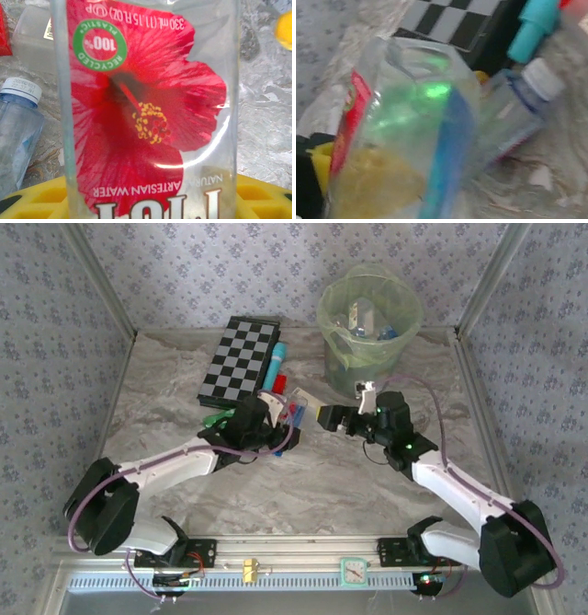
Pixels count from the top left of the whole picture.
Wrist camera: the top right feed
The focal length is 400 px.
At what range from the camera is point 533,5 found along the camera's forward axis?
0.35m

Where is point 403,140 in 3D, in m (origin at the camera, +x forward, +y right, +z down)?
(0.159, -0.015, 0.012)

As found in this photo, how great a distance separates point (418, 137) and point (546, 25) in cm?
22.9

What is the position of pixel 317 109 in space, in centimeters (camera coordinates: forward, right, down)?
(67.8, -20.6, -0.1)

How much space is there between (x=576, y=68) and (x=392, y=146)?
21.7cm

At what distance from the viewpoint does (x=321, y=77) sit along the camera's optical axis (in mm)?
769

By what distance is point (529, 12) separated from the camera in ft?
1.14

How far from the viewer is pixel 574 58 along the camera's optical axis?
328mm

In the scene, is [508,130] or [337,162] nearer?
[337,162]

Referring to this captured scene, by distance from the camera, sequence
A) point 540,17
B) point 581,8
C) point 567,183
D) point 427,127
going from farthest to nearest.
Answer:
point 540,17
point 567,183
point 581,8
point 427,127

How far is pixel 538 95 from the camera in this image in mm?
293

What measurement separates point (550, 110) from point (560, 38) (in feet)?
0.24

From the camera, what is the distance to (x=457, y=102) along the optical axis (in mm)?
160

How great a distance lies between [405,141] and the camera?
159 mm

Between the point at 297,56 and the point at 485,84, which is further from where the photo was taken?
the point at 297,56

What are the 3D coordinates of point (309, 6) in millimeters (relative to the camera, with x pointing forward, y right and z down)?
(742, -245, -192)

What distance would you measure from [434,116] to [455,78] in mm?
18

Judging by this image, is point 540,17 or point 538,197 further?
point 540,17

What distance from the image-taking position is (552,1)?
34.1 centimetres

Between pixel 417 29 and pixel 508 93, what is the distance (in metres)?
0.20

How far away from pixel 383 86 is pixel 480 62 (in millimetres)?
214

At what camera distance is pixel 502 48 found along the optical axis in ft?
1.20

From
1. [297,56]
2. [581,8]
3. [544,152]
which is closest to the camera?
[581,8]
